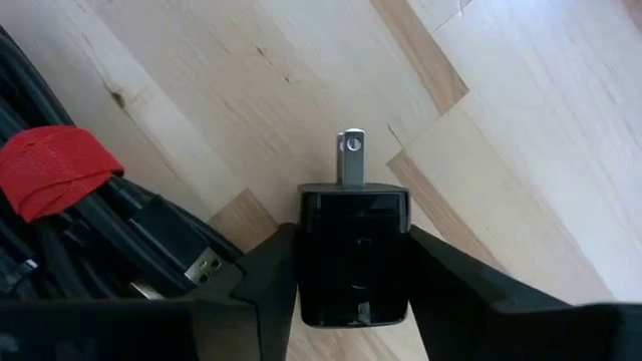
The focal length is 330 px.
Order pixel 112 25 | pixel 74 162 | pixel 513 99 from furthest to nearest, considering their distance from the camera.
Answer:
pixel 513 99 > pixel 112 25 > pixel 74 162

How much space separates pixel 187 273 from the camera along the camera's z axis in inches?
3.42

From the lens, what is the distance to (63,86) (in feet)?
0.338

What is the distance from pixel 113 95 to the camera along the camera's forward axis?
4.15 inches

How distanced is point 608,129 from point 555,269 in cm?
6.2

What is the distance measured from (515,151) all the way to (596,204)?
4.5 centimetres

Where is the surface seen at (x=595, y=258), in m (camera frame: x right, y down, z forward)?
(0.116, 0.032, 0.137)

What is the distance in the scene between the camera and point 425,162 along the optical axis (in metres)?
0.123

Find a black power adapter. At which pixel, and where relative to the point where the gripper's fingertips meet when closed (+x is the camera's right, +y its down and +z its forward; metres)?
(353, 265), offset (-0.002, 0.003, -0.022)

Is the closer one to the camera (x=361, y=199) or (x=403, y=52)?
(x=361, y=199)

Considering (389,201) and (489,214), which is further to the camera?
(489,214)

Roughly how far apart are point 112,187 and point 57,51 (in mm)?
53

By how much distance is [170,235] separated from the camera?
9.0 centimetres

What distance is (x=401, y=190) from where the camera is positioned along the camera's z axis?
9.1 cm

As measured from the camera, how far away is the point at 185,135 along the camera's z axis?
0.109m

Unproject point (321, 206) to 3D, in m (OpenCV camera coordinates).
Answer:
(0.000, 0.006, 0.086)

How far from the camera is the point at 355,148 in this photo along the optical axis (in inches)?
3.78

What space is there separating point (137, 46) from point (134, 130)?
1.08 inches

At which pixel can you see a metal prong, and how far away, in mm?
(351,154), 96 mm
